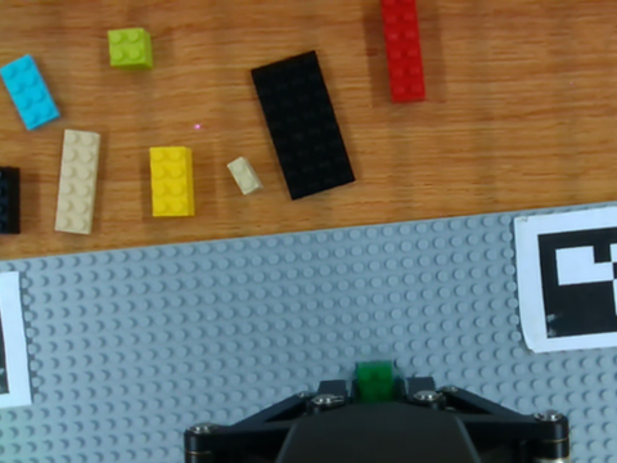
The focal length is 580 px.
Operator: how wide would u say the black plate is
Use mm. Just the number.
Robot: 32
Operator: If you measured the black plate with a tape, what would you get along its longest side? Use mm. Just the number.
Robot: 64
Operator: depth from camera for the tiny green brick
Use mm. Just the number.
Robot: 267
Operator: the depth at the grey baseplate? Use mm. Just the number.
Robot: 280
Operator: depth from camera for the black plate
Use mm. Just the number.
Robot: 274
